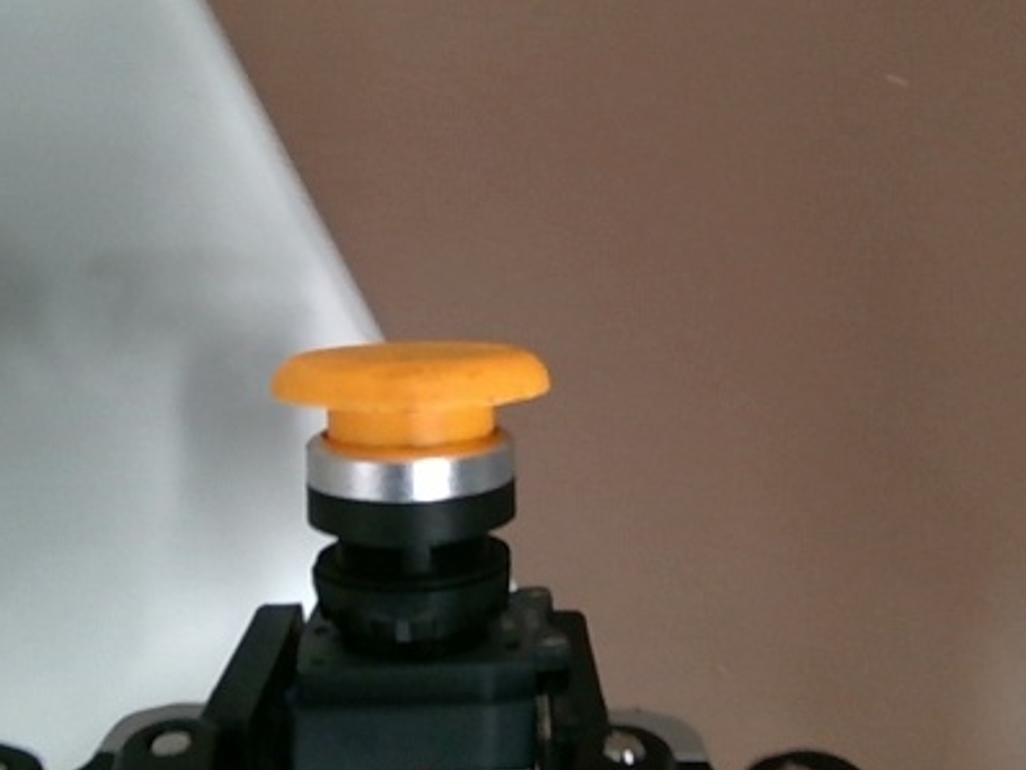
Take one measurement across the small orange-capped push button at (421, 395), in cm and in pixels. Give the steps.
Real size ≈ 3.5 cm
Edges: (277, 395), (536, 395)
Size in the image = 536 - 277 = 259 px
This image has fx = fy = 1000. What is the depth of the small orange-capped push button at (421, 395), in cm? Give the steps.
Distance = focal length · real size / size in the image = 1000 · 3.5 / 259 = 13.5 cm
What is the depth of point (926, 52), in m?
0.540
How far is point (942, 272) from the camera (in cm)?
53.5
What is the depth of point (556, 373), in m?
0.487
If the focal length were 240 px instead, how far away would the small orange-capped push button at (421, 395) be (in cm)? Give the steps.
Distance = focal length · real size / size in the image = 240 · 3.5 / 259 = 3.2 cm
